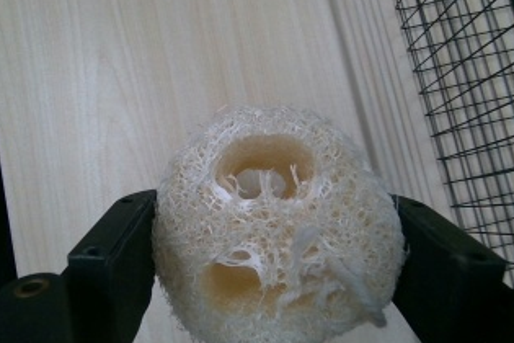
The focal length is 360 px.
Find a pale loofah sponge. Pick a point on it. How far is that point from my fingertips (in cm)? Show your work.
Where the fingertips would meet: pixel (259, 208), depth ≈ 11.2 cm
Pale loofah sponge: pixel (278, 239), depth ≈ 6.9 cm
Ahead = object depth − fingertip depth = 6.9 − 11.2 = -4.3 cm
Right of the fingertips ≈ 0.0 cm
Down from the fingertips ≈ 0.4 cm
Total distance = √(ahead² + right² + down²) = √((-4.3)² + 0.0² + 0.4²) = 4.3 cm
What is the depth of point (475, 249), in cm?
6.6
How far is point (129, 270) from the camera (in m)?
0.072
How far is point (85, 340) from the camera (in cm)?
6.8
